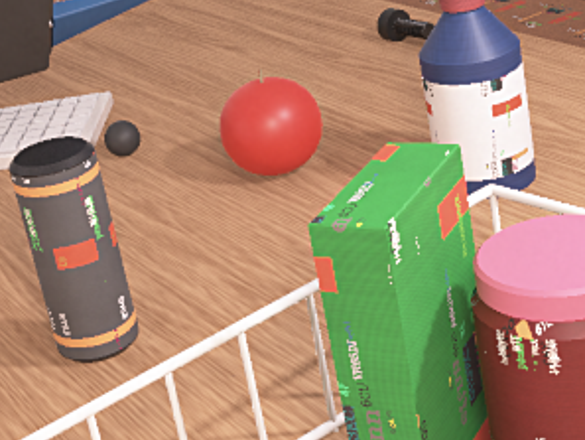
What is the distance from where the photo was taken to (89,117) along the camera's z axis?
1.25 meters

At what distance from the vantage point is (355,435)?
2.064ft

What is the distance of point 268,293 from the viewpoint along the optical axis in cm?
91.8

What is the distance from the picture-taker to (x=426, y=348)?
2.015 ft

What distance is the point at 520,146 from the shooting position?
982mm

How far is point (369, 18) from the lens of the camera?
1416 millimetres

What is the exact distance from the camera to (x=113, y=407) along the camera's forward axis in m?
0.82
